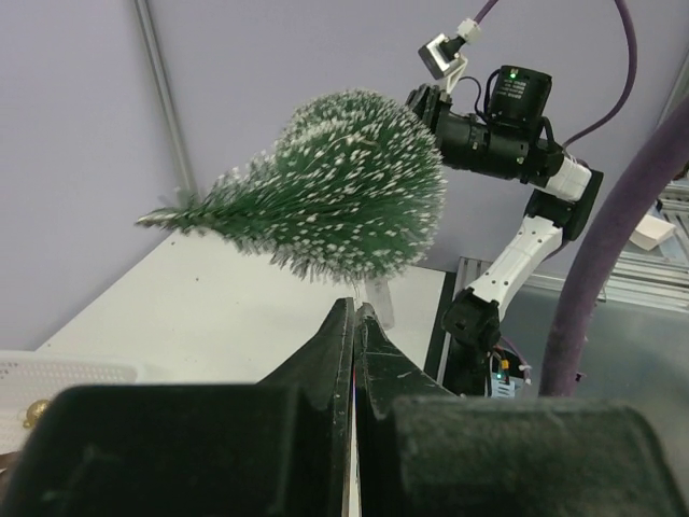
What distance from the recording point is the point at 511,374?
2.400 feet

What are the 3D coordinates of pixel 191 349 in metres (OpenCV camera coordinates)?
(-0.299, 0.170, 0.790)

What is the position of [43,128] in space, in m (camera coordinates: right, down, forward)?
(-0.541, -0.230, 0.735)

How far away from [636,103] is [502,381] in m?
0.539

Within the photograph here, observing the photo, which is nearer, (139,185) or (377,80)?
(377,80)

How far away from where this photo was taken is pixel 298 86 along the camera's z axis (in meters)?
0.881

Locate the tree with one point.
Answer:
[335,194]

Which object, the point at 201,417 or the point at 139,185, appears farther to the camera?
the point at 139,185

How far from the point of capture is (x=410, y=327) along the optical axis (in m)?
0.830

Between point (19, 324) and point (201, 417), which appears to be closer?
point (201, 417)

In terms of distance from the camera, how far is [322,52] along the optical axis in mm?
825

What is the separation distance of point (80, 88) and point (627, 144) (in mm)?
1028

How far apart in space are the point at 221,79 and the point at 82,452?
101.7 cm

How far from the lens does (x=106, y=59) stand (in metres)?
0.826

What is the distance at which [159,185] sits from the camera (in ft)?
3.397

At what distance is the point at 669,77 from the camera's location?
692 mm

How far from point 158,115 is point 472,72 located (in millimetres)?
712

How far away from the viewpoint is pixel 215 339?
31.87 inches
